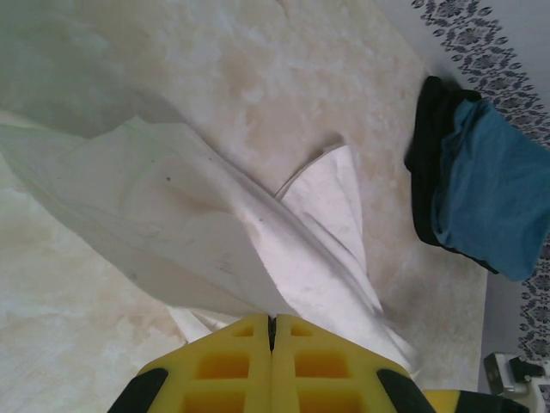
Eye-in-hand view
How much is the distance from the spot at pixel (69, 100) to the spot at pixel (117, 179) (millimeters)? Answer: 61
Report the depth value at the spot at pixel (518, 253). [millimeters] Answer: 532
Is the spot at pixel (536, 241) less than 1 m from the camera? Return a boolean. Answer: true
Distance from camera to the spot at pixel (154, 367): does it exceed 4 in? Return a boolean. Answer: false
